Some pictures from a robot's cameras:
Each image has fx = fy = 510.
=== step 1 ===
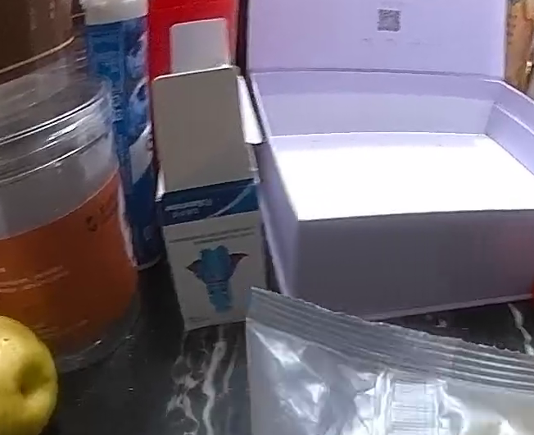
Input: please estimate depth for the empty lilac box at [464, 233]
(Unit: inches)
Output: 8.4 in
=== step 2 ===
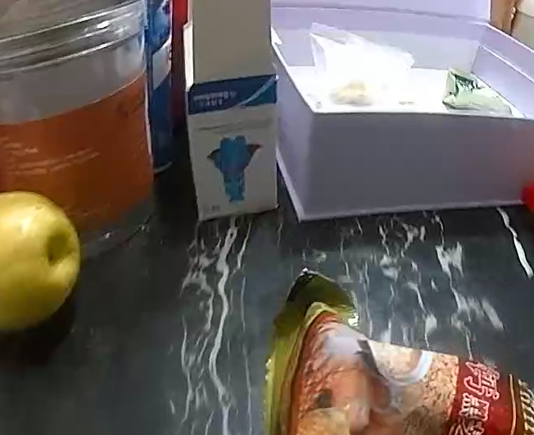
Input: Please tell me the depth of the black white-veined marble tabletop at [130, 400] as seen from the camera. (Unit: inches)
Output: 6.7 in
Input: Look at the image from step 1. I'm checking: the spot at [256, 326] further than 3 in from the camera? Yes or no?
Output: Yes
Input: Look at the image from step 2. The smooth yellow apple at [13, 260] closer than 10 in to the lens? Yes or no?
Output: Yes
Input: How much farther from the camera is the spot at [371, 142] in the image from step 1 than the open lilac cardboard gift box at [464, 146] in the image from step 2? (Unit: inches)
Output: 6.2 in
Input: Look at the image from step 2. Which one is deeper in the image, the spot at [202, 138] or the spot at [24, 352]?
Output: The spot at [202, 138]
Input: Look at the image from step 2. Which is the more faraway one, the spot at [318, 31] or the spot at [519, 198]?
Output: The spot at [318, 31]
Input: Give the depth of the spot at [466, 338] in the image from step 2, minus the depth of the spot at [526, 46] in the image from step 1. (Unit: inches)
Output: -8.7 in
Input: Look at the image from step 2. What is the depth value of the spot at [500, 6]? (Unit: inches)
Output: 17.2 in
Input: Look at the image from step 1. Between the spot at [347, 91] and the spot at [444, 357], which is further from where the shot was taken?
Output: The spot at [347, 91]
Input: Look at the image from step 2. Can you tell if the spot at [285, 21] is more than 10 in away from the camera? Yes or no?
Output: Yes
